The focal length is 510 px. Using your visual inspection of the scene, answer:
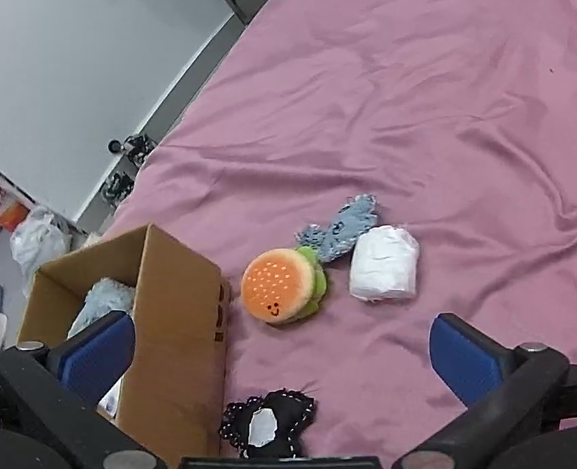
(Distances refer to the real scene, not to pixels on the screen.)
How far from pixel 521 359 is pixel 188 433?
10.45 inches

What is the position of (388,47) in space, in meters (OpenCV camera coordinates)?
(0.097, -0.177, 0.456)

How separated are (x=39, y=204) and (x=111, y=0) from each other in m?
0.708

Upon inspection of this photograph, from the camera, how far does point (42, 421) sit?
0.065m

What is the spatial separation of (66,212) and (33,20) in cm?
59.6

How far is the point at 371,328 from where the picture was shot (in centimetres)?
31.3

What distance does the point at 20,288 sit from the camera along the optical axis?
156.0 centimetres

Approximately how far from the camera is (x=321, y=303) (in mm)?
346

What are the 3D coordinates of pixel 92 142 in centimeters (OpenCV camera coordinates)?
(-60.5, -27.6, 146.6)

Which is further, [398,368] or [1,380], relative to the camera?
[398,368]

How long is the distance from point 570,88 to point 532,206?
0.345 ft

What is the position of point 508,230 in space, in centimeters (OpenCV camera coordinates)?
(13.6, -0.1, 29.3)

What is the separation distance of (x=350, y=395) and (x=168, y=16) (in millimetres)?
1524

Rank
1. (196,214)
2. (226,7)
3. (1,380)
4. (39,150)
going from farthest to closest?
1. (226,7)
2. (39,150)
3. (196,214)
4. (1,380)

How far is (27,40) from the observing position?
4.053 feet

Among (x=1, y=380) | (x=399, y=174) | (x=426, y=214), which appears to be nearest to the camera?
(x=1, y=380)

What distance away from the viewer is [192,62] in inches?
63.77

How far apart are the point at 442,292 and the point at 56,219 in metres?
1.440

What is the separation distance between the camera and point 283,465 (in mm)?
60

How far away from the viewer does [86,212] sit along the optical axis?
1.468 m

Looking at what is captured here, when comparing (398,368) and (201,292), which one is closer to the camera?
(398,368)

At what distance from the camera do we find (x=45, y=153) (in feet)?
4.528

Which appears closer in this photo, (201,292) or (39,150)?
(201,292)
